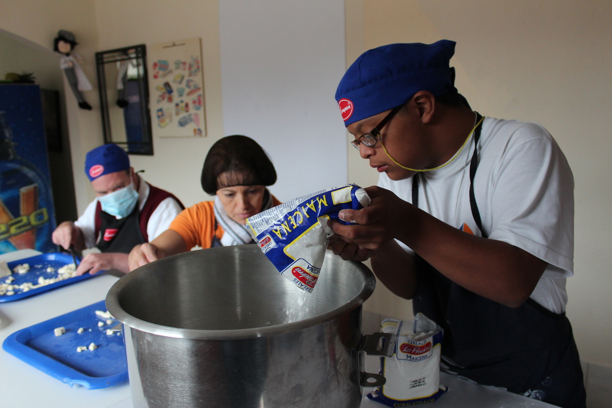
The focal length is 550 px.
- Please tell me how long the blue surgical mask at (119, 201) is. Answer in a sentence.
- That's around 0.14 m.
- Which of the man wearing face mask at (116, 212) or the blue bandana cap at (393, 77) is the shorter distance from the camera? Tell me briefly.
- The blue bandana cap, by the look of it.
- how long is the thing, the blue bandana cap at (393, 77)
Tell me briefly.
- 0.26 m or so.
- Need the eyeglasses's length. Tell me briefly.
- Estimated 0.14 m.
